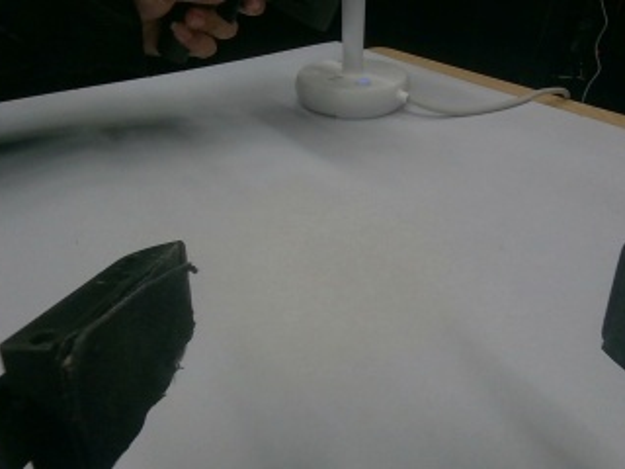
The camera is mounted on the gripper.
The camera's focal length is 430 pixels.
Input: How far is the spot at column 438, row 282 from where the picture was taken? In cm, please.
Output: 22.7 centimetres
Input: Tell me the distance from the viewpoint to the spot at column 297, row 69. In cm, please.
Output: 55.0 centimetres
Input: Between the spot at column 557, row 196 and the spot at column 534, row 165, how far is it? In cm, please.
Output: 4.7 centimetres
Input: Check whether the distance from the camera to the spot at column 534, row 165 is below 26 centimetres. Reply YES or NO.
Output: NO
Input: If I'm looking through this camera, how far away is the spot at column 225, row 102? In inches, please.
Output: 18.2 inches
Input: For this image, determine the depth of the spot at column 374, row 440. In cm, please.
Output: 16.0 centimetres
